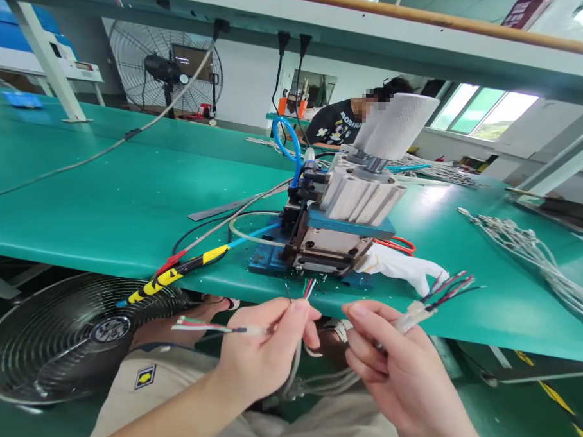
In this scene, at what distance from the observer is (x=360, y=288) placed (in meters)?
0.292

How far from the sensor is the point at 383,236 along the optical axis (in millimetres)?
185

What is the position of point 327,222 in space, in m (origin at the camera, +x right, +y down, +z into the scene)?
(0.033, 0.005, 0.182)

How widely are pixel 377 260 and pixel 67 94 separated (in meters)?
1.211

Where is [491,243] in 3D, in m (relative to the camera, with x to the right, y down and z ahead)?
(0.477, 0.078, 0.482)

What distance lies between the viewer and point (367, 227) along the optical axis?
182 mm

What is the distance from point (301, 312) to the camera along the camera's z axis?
187mm

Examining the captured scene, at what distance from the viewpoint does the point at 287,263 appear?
26.8cm

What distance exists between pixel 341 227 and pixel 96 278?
0.741 meters

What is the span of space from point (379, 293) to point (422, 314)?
10.8cm

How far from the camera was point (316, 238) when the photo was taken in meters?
0.221

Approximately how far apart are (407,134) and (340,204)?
7.9 cm

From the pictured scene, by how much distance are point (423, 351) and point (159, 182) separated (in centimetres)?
57.3

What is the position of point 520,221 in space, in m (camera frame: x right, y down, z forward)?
(0.915, 0.015, 0.804)

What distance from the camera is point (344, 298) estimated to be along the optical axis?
28.0 centimetres

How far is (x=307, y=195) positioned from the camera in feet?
0.633

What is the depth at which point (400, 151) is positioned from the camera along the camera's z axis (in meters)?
0.149
